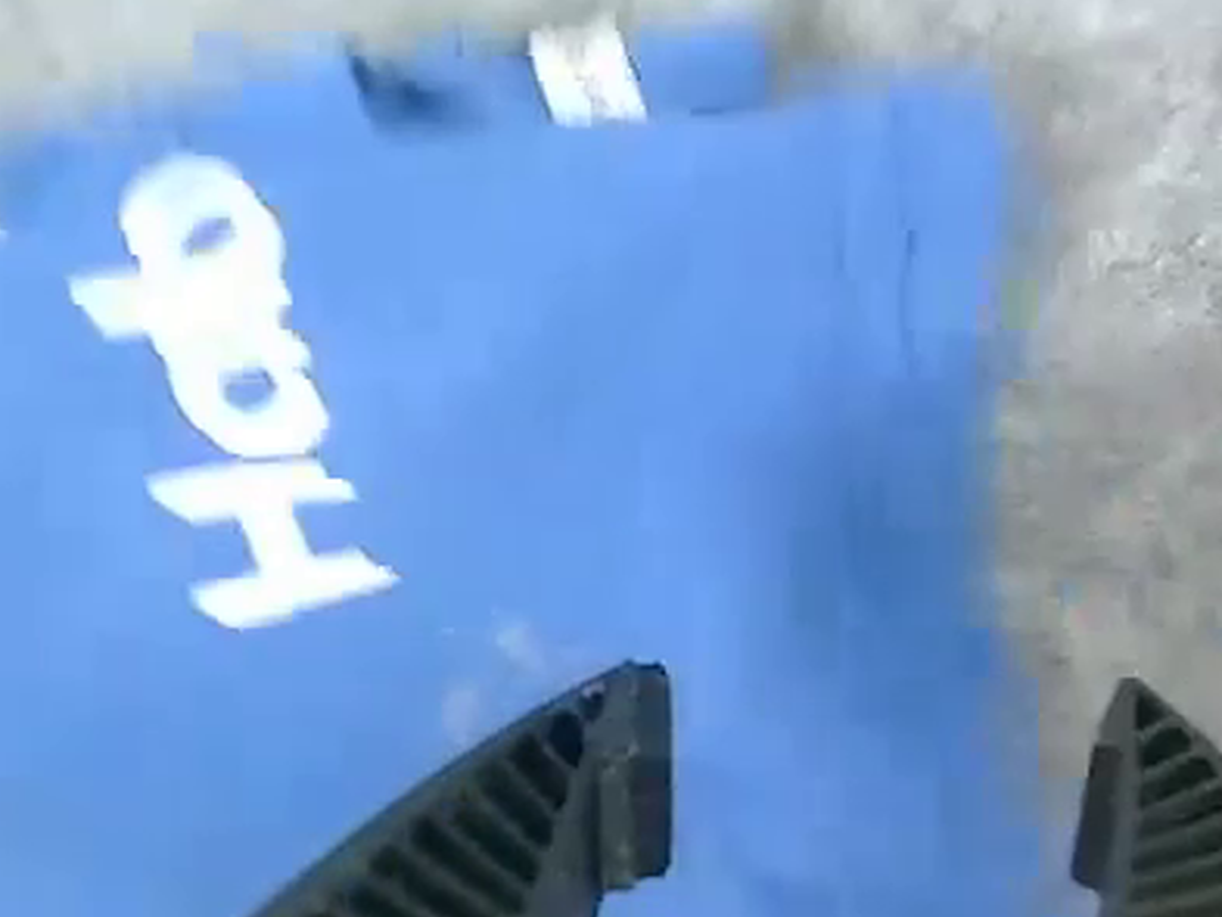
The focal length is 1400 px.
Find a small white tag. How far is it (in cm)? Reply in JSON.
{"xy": [586, 73], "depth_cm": 17.7}
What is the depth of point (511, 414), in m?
0.180
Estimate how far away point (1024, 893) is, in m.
0.205
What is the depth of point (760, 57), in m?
0.180
